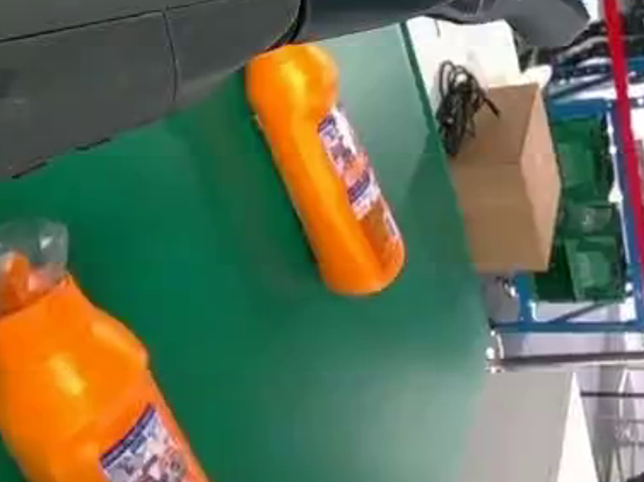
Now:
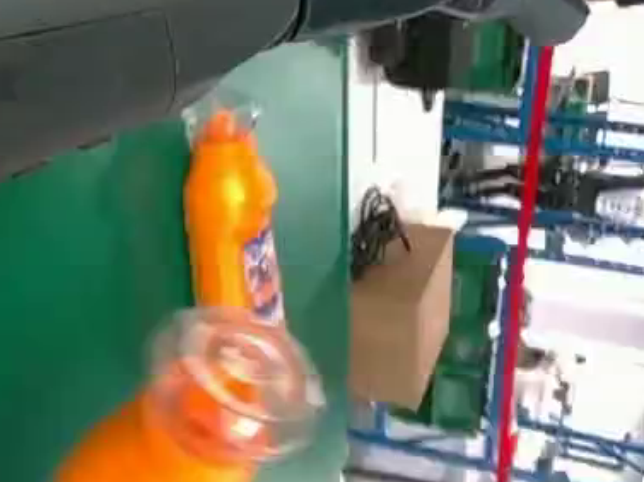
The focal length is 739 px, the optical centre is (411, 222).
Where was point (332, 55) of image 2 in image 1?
out of view
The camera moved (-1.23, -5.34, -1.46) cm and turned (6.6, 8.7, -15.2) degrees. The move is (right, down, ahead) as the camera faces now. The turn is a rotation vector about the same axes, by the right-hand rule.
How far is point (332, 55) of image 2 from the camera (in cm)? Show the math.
Same point in image 1: out of view, so can't triangulate
Depth by eye ~ 81.8 cm
